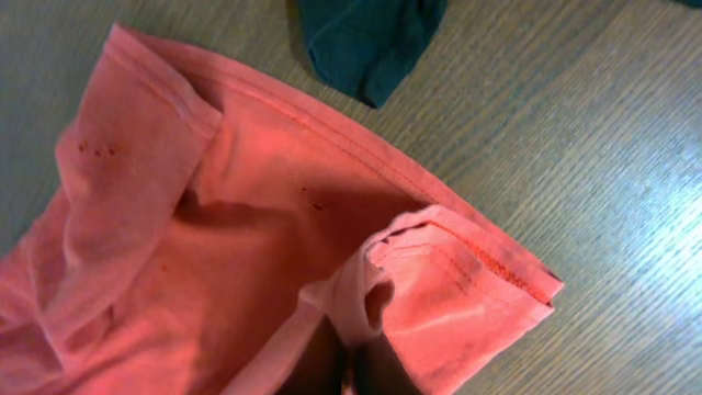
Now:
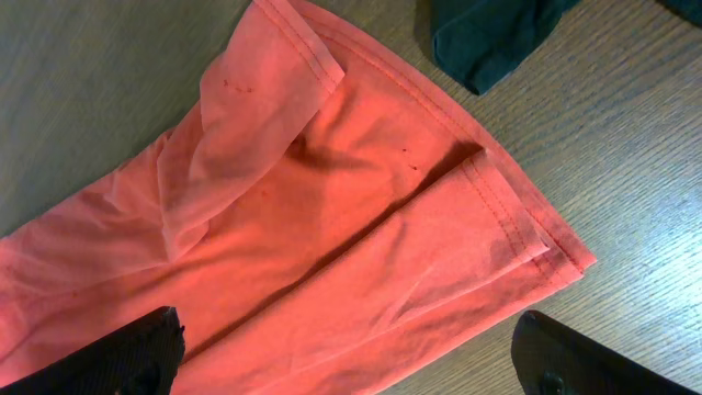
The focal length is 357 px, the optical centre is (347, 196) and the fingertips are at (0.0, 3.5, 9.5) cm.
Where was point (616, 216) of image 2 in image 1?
[573, 222]
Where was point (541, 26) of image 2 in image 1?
[428, 16]
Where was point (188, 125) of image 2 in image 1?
[57, 204]
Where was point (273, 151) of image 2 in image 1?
[156, 218]
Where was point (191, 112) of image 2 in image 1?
[59, 188]
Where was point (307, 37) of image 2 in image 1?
[170, 80]
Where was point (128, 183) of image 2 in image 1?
[7, 285]
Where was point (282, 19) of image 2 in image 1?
[137, 64]
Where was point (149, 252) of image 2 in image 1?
[40, 364]
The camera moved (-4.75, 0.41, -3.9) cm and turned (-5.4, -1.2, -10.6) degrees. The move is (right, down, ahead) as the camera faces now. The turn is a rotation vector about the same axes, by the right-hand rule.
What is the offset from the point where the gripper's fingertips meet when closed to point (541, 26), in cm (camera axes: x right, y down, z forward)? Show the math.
Same point in image 1: (428, 16)
Lens distortion: small
With the camera's turn undone = (428, 16) rotated by (5.4, 1.2, 10.6) degrees = (477, -9)
Shift in x = 477 - 541 = -64 px
Pixels from centre = 477 - 347 = 130 px
Depth = (focal length * move right - pixels from centre * move ahead) / shift = (357 * (-4.75) - 130 * (-3.9)) / (-64) = (-1695.75 - (-507)) / (-64) = -1188.75 / (-64) = 18.6 cm
Right of the camera = (x - centre x) * depth / focal length = (541 - 347) * 18.6 / 357 = 10.1 cm
Down from the camera = (y - centre y) * depth / focal length = (26 - 196) * 18.6 / 357 = -8.9 cm
From the fingertips = (right, down, depth) - fingertips = (10.1, -8.9, 18.6) - (0.0, 3.5, 9.5) = (10.1, -12.4, 9.1) cm
Is that point where the fingertips would close? no
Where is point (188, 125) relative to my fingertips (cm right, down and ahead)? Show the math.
Same point in image 1: (57, 204)
Lens distortion: small
With the camera's turn undone = (57, 204) rotated by (5.4, 1.2, 10.6) degrees = (73, 118)
Shift in x = 73 - 188 = -115 px
Pixels from centre = 73 - 347 = -274 px
Depth = (focal length * move right - pixels from centre * move ahead) / shift = (357 * (-4.75) - (-274) * (-3.9)) / (-115) = (-1695.75 - 1068.6) / (-115) = -2764.35 / (-115) = 24.0 cm
Right of the camera ~ -10.9 cm
Down from the camera ~ -4.8 cm
From the fingertips = (right, down, depth) - fingertips = (-10.9, -4.8, 24.0) - (0.0, 3.5, 9.5) = (-10.9, -8.3, 14.5) cm
Is that point where the fingertips would close? no
